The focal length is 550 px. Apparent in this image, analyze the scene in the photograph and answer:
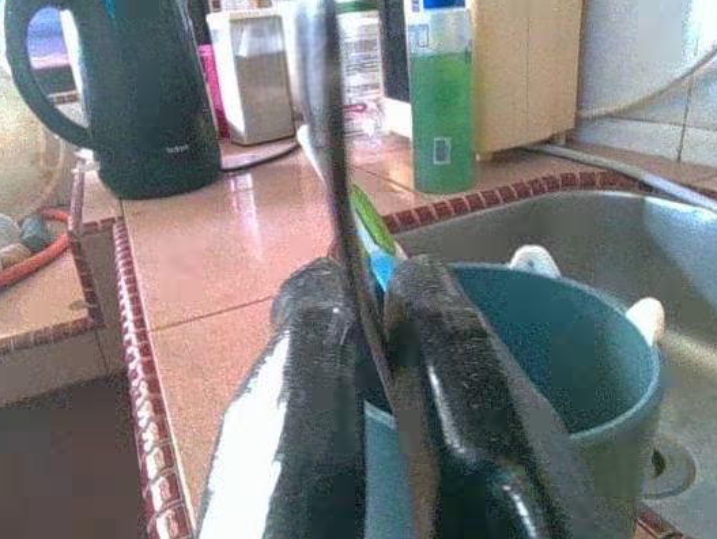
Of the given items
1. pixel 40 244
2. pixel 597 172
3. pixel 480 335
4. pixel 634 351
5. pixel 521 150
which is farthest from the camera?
pixel 40 244

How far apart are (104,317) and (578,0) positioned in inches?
24.58

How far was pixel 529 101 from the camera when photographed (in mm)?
602

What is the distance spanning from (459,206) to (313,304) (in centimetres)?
47.2

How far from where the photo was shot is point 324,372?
0.063 m

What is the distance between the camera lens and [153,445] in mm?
252

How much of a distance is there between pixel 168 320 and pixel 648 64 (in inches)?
21.39

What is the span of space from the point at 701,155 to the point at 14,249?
2.737ft

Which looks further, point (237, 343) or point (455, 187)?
point (455, 187)

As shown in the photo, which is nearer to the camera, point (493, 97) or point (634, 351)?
point (634, 351)

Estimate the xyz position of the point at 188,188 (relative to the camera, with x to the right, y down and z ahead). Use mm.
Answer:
(-205, -98, 650)

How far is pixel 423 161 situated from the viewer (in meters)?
0.547

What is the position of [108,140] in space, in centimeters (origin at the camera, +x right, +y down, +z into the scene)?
(-29.0, -14.9, 61.6)

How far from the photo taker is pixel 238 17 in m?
0.788

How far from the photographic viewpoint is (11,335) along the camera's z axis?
1.908 ft

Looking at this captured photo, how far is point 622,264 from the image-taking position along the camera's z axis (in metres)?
0.558

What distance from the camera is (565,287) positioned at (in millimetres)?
174

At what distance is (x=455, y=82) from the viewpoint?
1.659 ft

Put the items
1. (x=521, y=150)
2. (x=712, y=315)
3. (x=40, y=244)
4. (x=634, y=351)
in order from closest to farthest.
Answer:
(x=634, y=351)
(x=712, y=315)
(x=521, y=150)
(x=40, y=244)

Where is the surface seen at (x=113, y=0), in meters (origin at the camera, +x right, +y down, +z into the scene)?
(-0.262, -0.287, 0.562)

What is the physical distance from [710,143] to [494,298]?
0.486 metres

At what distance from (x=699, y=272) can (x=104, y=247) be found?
22.77 inches
